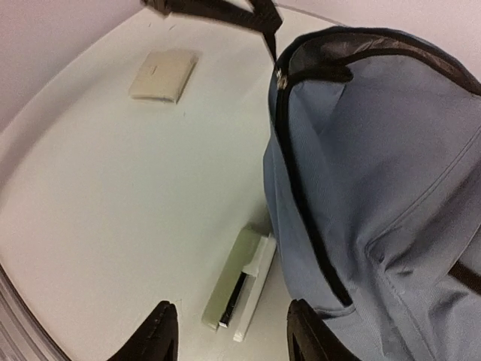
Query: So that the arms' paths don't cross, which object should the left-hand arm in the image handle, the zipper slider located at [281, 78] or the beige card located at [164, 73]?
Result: The beige card.
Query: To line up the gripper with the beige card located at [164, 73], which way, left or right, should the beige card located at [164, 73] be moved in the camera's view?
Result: Right.
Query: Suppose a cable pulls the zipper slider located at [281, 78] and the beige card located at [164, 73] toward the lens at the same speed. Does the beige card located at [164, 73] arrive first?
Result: No.
